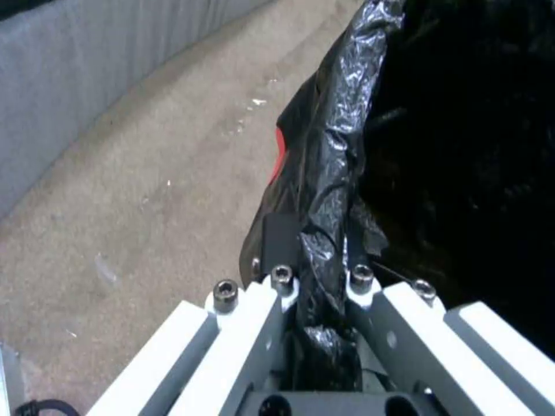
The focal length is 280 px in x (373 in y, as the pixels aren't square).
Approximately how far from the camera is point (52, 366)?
0.356 meters

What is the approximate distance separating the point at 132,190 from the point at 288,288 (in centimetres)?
48.1

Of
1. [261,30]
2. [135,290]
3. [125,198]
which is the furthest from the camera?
[261,30]

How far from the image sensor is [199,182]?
531 mm

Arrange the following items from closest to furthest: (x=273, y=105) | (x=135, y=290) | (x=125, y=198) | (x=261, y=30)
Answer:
(x=135, y=290) < (x=125, y=198) < (x=273, y=105) < (x=261, y=30)

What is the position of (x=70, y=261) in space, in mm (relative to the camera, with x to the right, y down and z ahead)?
(-312, 61, 420)

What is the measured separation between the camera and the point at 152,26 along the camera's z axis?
0.514 m

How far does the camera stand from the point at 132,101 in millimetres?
565

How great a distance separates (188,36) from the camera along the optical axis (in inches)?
24.21

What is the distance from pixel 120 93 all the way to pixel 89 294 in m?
0.282

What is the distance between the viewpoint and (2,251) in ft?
1.297

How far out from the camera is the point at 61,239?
428mm

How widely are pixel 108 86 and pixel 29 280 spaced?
0.261 meters

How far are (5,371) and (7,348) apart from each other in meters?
0.039

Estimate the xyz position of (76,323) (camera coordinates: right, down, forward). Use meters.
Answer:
(-0.278, 0.121, 0.385)

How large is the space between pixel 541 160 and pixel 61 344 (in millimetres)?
524

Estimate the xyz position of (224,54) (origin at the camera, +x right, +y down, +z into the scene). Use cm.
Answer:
(-13.0, -27.9, 68.1)

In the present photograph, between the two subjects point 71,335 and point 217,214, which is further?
point 217,214

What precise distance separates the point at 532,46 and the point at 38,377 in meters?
0.541

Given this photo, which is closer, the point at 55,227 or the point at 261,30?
the point at 55,227

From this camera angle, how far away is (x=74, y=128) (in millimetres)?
470

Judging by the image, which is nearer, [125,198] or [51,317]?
[51,317]

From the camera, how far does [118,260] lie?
44.0 cm
